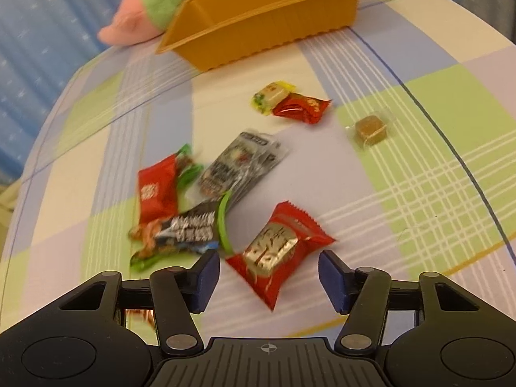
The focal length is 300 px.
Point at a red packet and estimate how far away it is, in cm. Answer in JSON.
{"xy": [278, 252], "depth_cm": 17.8}
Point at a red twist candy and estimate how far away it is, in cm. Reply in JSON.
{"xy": [301, 106], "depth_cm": 25.9}
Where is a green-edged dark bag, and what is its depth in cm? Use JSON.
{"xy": [185, 231], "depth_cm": 21.4}
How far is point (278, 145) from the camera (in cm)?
25.6
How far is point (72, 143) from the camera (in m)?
0.437
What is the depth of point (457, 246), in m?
0.164
